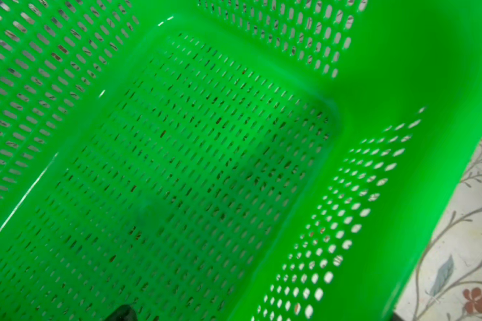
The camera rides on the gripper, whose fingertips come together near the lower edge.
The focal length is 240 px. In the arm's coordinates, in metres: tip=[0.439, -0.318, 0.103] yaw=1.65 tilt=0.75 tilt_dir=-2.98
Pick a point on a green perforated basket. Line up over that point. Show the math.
Green perforated basket: pixel (430, 74)
Spot straight below the gripper: (259, 288)
Error right in the image ≈ 0.084 m
Error up in the image ≈ 0.096 m
Image right, in the arm's axes = (cos(yaw), sin(yaw)) = (cos(1.65), sin(1.65)) = (-0.079, 0.997)
Image up, in the arm's axes = (-sin(yaw), cos(yaw)) = (-0.997, -0.079)
Move = error right × image right + error up × image up = 0.084 × (-0.079, 0.997) + 0.096 × (-0.997, -0.079) = (-0.102, 0.076) m
Goal = tip + move = (0.439, -0.318) + (-0.102, 0.076) = (0.337, -0.242) m
Distance to move = √((-0.102)² + 0.076²) = 0.127 m
Lined up already (within 0.02 m)? 0.127 ≥ 0.02, so no
